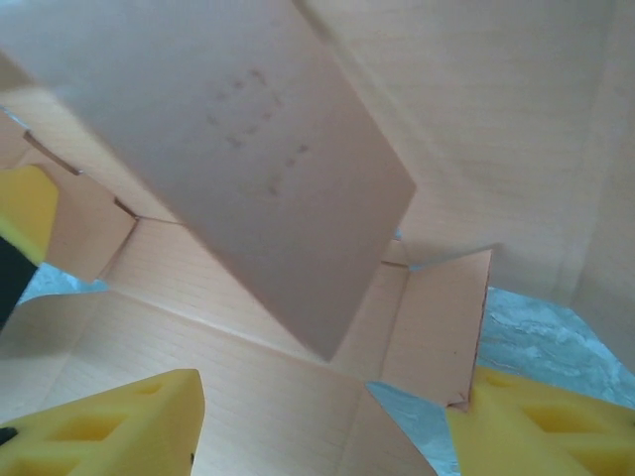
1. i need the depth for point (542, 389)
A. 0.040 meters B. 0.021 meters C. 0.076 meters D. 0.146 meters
C
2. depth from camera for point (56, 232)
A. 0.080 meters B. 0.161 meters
B
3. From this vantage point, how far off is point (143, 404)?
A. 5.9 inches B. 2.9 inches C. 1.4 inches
B
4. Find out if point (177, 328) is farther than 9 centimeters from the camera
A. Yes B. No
A
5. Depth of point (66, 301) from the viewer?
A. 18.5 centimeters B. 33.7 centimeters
A
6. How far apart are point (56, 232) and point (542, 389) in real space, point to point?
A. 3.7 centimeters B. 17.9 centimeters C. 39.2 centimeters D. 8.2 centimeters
B
